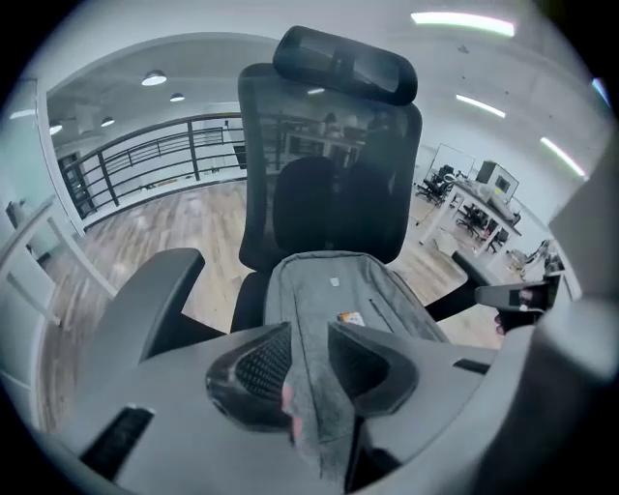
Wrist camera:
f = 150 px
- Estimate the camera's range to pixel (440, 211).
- 1.185 meters
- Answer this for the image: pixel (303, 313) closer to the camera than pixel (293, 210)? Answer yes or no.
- yes
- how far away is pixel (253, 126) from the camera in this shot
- 0.244 meters
